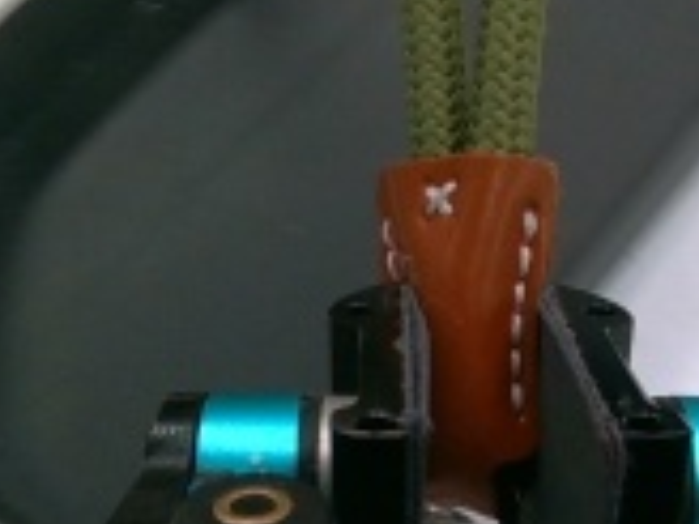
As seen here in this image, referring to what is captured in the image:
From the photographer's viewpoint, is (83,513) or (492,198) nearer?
(492,198)

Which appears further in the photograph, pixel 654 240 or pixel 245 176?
pixel 245 176

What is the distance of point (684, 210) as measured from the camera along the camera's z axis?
210 mm

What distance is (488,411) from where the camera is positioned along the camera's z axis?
91 millimetres

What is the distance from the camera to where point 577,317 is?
9.0cm

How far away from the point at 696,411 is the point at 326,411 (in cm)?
3.2

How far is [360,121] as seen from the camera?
23.7 cm

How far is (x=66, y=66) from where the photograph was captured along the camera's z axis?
0.830 feet

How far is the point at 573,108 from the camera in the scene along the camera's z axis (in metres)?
0.23

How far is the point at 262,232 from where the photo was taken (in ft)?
0.75

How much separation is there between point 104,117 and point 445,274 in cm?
18.4

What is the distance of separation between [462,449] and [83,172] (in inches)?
7.04

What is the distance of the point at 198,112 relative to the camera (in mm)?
247

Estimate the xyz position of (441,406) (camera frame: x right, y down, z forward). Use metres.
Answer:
(0.009, 0.015, 0.092)

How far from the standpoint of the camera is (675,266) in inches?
8.05

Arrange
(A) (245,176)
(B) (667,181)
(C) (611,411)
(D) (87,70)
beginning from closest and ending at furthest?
1. (C) (611,411)
2. (B) (667,181)
3. (A) (245,176)
4. (D) (87,70)

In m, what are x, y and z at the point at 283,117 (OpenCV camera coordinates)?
(-0.017, -0.037, 0.242)

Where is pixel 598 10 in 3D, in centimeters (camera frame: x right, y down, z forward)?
(6.4, -6.4, 23.7)

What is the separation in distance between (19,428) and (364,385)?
0.521 feet

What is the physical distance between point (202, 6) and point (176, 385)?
11.0 centimetres

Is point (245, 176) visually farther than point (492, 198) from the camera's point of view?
Yes

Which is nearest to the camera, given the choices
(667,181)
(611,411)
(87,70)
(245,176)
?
(611,411)

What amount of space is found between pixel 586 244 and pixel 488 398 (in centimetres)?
12.1
